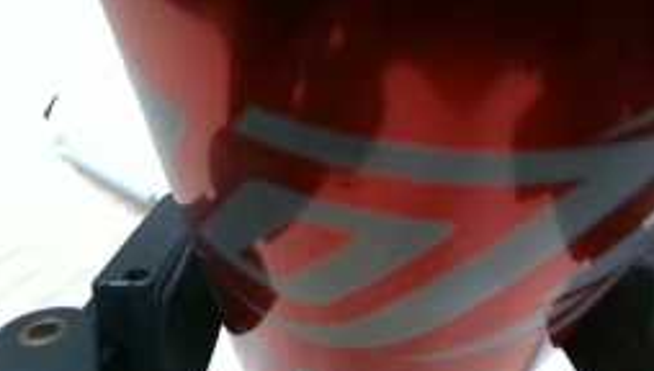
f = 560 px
[request] Compute the depth of pixel (140, 297) in camera coordinates. Tell me briefly.
[reply] About 71 mm from the camera.
[request] How far does the can at (400, 132) lie from the point of view of this shot? Tell me briefly.
[reply] Approximately 41 mm.
[request] Distance of pixel (457, 47) from the lens? Tell me briefly.
[reply] 35 mm or so.
[request] How far from the camera would you say pixel (63, 99) is? Tell me briefly.
[reply] Roughly 248 mm from the viewpoint.
[request] What's the z-distance of pixel (202, 140) from the camera? Tell me briefly.
[reply] It's roughly 49 mm from the lens.
[request] Depth to pixel (348, 313), please. Tell me briefly.
[reply] Approximately 59 mm.
